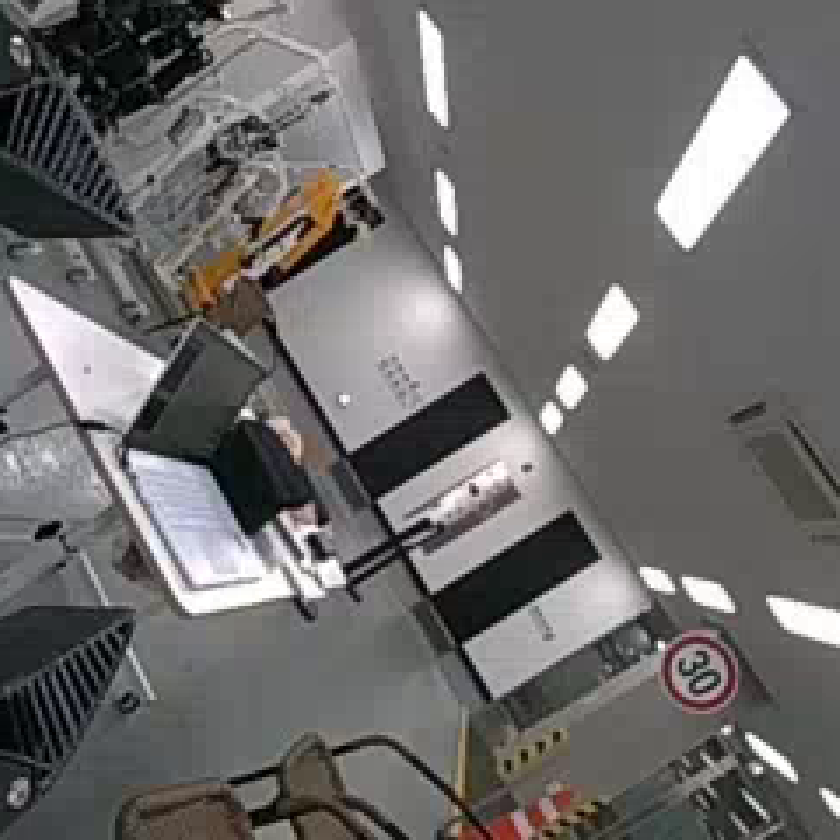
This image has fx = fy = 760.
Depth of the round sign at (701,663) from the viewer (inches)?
Around 176.8 inches.
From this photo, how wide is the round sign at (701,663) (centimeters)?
I'd say 48.3 centimeters.
